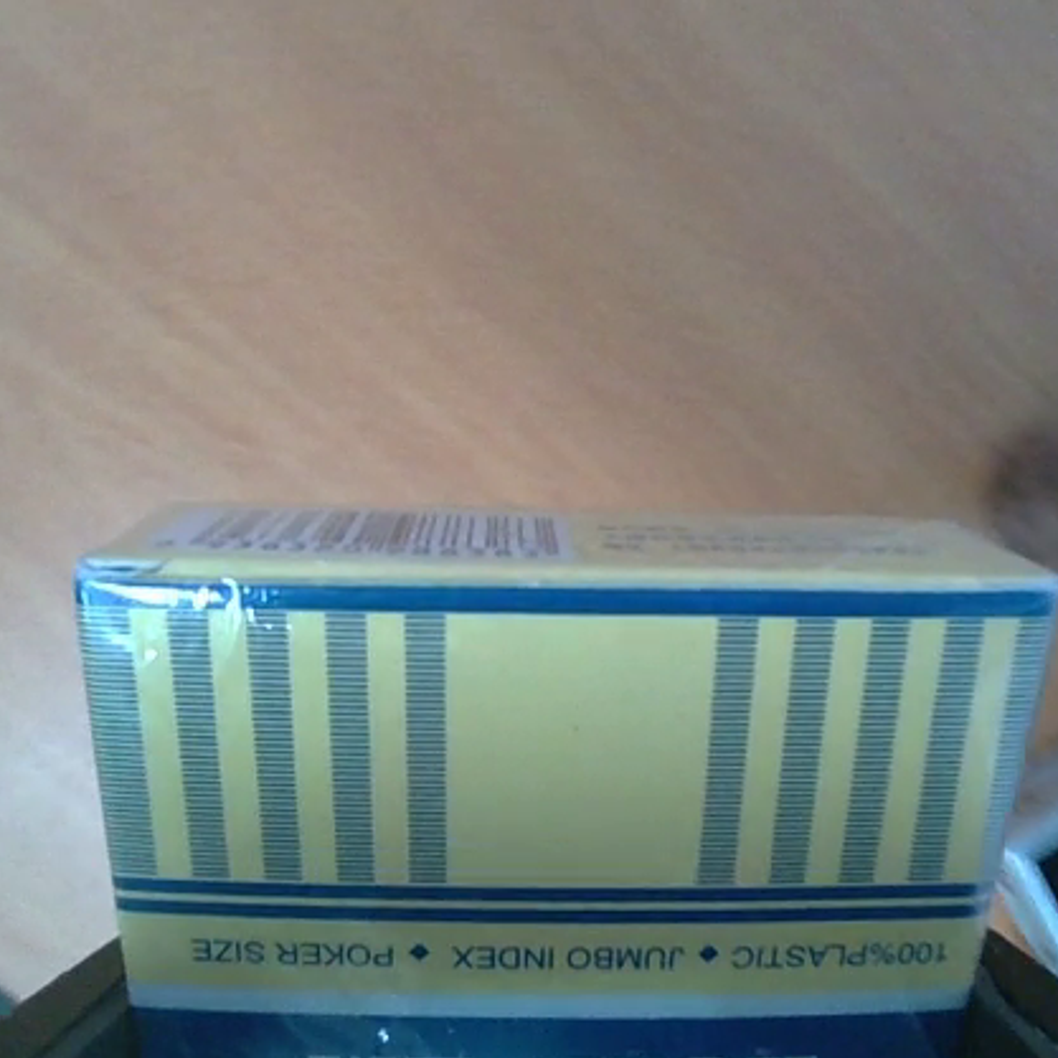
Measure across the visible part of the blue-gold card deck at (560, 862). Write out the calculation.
Physical span ≈ 6.5 cm
Edges: (110, 862), (998, 862)
Apparent span = 998 - 110 = 888 px
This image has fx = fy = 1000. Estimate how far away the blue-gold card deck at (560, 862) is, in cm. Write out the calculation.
Distance from the camera = focal length × physical span / apparent span = 1000 × 6.5 / 888 = 7.3 cm
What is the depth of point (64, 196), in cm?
24.9
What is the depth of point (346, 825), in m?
0.070
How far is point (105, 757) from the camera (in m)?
0.068
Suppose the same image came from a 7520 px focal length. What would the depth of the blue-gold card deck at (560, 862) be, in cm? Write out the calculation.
Distance from the camera = focal length × physical span / apparent span = 7520 × 6.5 / 888 = 55.0 cm
